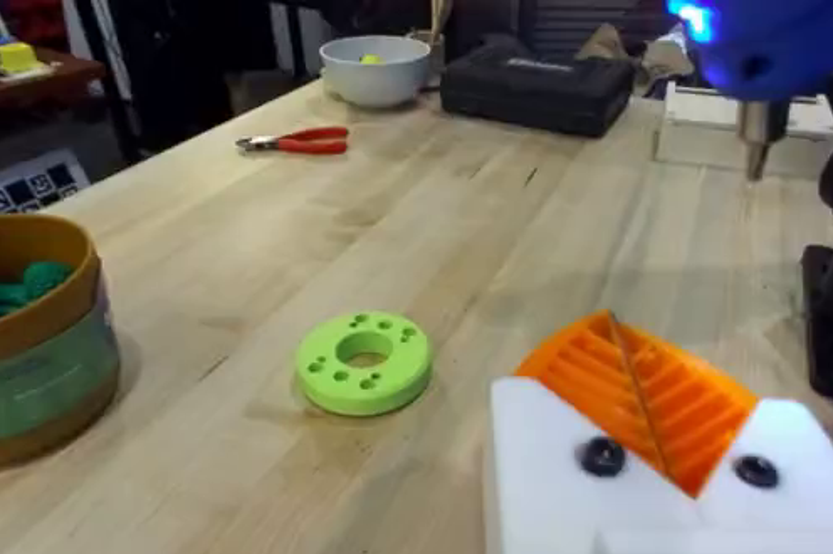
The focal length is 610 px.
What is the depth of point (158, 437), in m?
0.37
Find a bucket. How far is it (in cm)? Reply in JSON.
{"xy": [10, 363], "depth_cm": 31.4}
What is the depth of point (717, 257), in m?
0.55
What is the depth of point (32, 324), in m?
0.31
